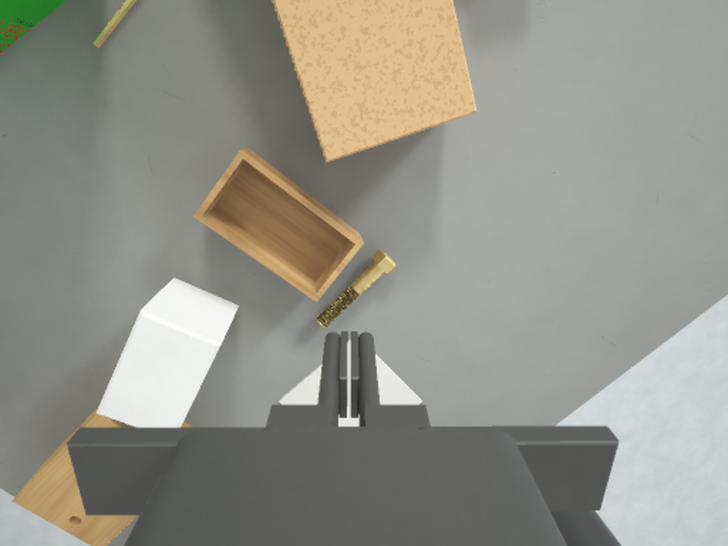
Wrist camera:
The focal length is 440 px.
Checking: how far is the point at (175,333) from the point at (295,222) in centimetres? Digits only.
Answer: 7.7
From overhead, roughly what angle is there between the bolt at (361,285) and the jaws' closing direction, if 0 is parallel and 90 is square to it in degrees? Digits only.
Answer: 45
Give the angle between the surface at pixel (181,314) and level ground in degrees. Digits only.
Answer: 90
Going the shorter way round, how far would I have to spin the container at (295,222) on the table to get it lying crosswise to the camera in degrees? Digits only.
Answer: 39
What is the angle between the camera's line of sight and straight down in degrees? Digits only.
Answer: 18
